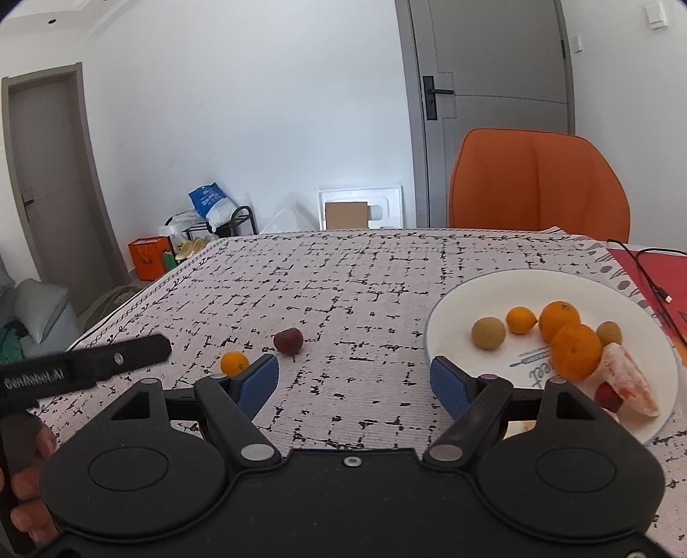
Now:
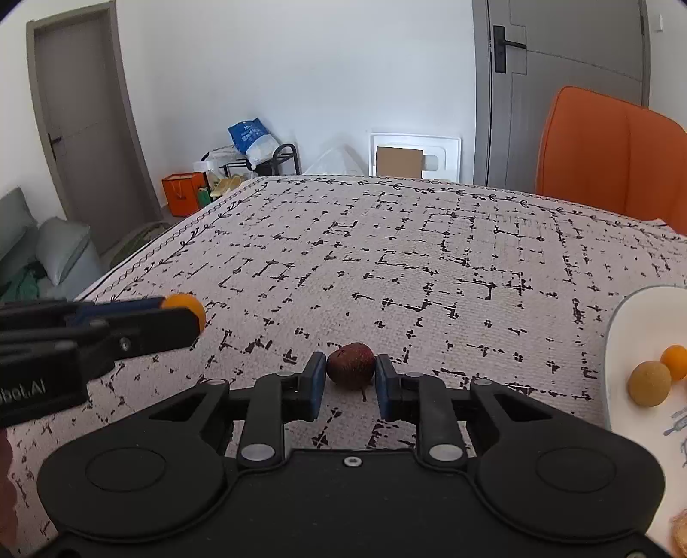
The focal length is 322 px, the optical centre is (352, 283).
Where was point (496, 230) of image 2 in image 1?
[392, 258]
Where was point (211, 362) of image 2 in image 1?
[199, 354]
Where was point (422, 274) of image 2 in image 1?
[332, 291]
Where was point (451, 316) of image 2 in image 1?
[348, 312]
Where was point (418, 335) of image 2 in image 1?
[326, 325]
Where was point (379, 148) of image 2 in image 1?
[327, 204]
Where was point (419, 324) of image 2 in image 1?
[327, 319]
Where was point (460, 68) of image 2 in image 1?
[395, 121]
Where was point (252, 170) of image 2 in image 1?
[213, 232]
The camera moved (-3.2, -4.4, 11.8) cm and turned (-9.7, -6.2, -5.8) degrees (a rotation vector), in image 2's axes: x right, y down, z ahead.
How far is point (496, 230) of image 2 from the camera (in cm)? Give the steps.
Match in image 1: (392, 258)
Lens distortion: too large to triangulate
Depth by eye ≈ 27.3 cm
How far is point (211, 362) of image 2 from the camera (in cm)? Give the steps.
Match in image 1: (199, 354)
Lens distortion: too large to triangulate
Depth by eye ≈ 18.3 cm
